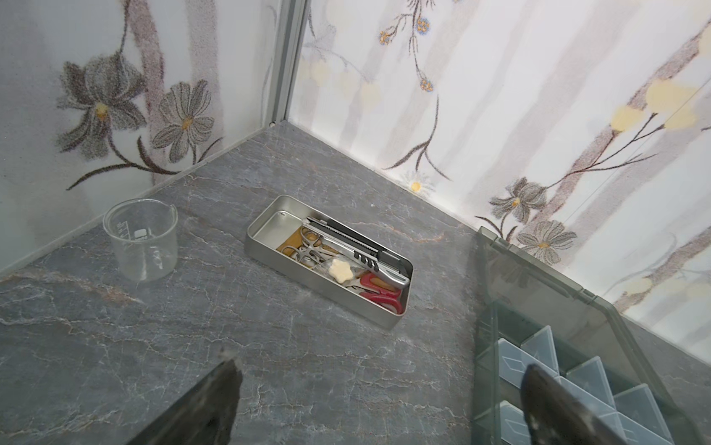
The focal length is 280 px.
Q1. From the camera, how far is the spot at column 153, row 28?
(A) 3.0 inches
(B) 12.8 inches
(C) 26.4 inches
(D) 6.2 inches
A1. (B) 12.8 inches

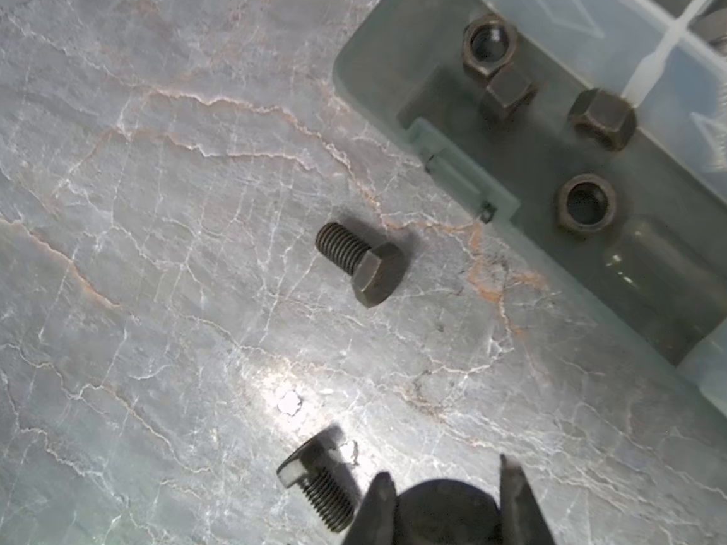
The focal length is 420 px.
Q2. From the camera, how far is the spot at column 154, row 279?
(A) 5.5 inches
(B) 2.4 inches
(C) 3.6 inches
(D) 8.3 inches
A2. (D) 8.3 inches

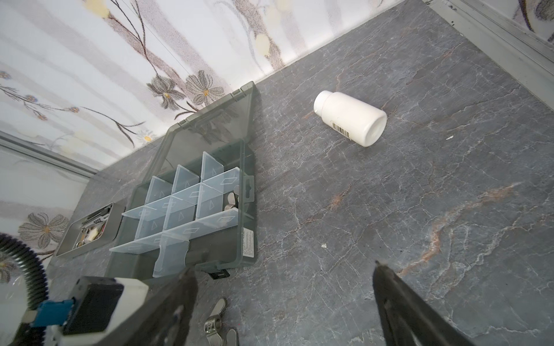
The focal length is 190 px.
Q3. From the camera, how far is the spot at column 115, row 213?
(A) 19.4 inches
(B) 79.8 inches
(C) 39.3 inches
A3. (A) 19.4 inches

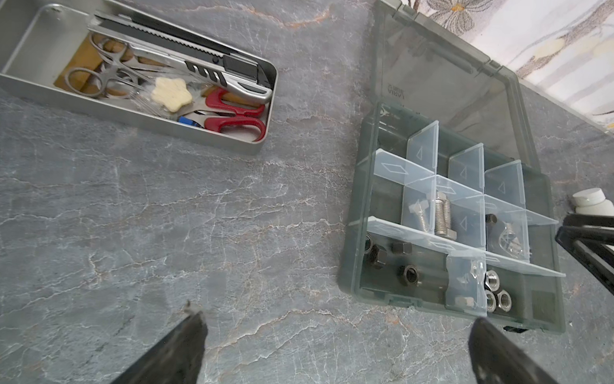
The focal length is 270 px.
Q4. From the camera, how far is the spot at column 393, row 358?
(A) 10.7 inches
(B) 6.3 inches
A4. (A) 10.7 inches

